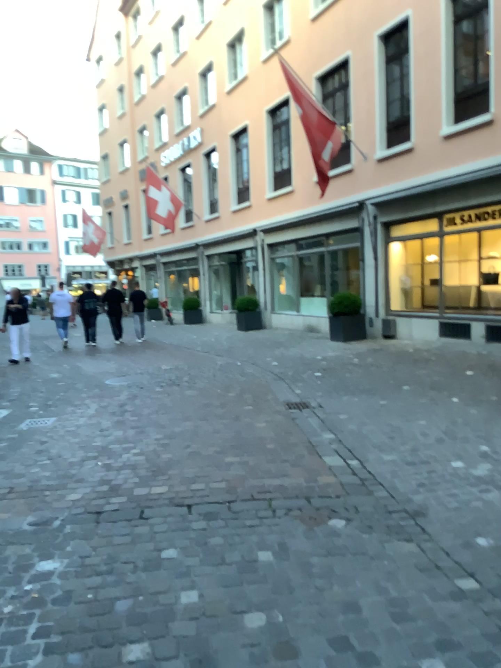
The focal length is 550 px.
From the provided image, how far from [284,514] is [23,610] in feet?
4.80

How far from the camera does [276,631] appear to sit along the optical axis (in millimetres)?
2088

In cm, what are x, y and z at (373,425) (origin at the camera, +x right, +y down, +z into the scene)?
(110, 88, 487)

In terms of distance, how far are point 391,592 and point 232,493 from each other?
1370mm

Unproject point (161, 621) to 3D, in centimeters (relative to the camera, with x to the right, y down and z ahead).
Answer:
(-35, 116, 216)

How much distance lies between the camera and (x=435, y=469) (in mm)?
3809

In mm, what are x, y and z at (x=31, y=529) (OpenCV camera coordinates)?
(-1244, 1159, 3123)

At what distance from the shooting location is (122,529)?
119 inches

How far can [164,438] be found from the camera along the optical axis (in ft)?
15.8

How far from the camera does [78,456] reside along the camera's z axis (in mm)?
4449

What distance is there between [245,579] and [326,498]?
109cm

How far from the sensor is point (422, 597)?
2309 mm

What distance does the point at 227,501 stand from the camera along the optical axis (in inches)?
133

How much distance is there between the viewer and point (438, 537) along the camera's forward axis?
2842 millimetres

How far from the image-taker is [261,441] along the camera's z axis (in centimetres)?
463
